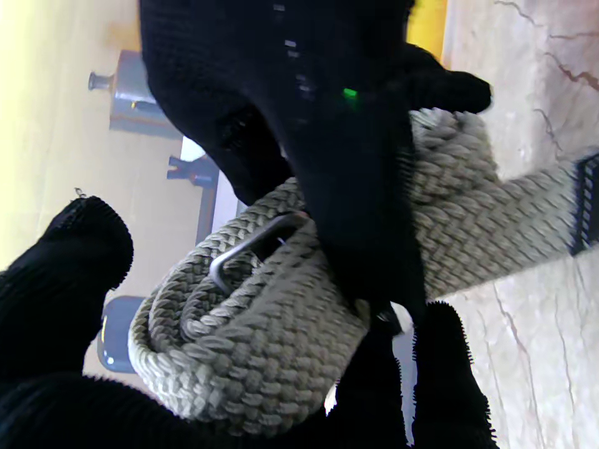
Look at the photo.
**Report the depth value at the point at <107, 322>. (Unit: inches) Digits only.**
14.5

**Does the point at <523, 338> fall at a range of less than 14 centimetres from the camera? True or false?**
False

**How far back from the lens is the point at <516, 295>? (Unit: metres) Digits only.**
0.282

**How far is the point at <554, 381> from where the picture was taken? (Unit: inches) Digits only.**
9.1

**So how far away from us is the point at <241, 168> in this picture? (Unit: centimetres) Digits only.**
12.0

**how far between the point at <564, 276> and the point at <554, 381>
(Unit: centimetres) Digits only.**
7.1

